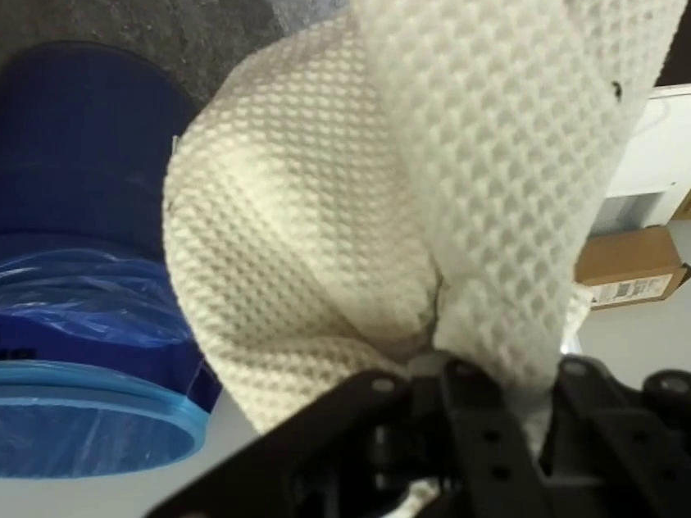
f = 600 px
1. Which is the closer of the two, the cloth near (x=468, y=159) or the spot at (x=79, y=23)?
The cloth near (x=468, y=159), by the look of it.
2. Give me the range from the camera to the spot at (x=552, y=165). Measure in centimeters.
Looks like 12.8 centimeters.
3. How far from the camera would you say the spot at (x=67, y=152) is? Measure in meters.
1.099 meters, roughly.
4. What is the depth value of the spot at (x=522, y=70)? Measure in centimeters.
I'd estimate 12.8 centimeters.
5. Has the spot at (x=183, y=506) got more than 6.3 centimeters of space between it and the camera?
yes
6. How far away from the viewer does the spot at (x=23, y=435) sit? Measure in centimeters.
Depth: 119.0 centimeters.
